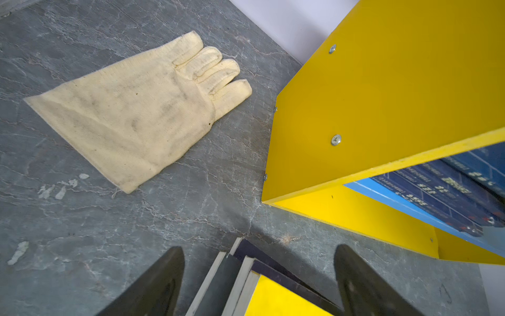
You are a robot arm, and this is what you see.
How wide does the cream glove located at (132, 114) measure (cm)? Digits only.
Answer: 14.1
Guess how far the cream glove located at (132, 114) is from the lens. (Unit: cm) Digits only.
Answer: 21.6
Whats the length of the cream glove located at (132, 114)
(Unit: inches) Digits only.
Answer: 9.0
